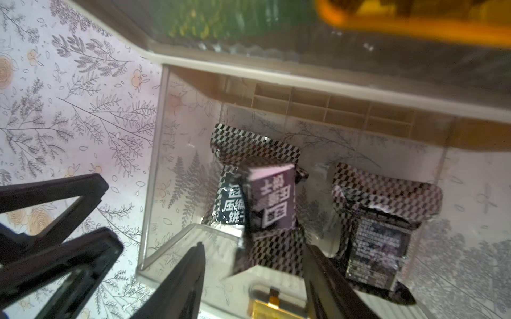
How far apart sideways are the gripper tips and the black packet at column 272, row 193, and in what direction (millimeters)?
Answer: Right: 12 millimeters
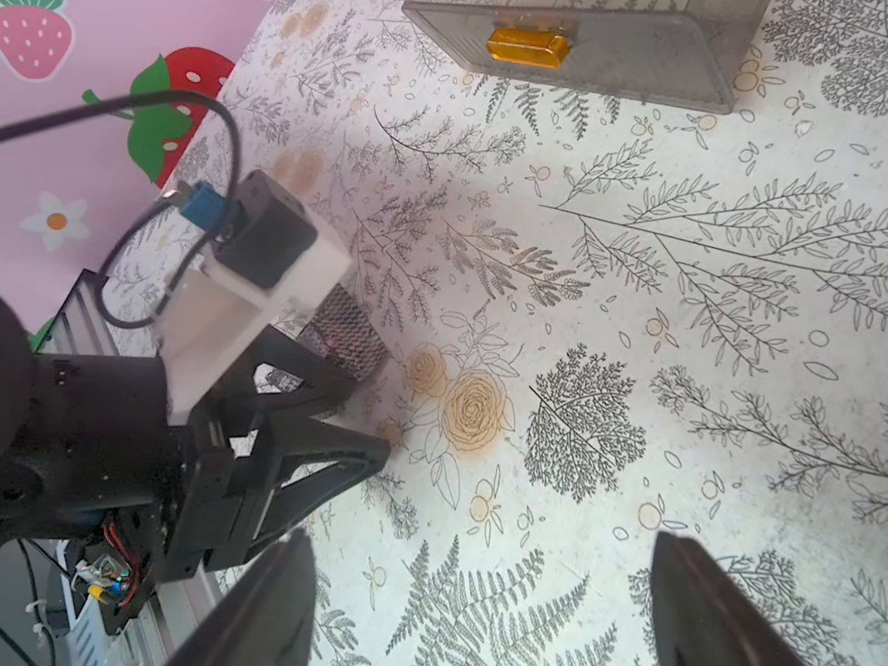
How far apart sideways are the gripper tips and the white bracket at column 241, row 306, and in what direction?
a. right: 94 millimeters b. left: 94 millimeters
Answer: b
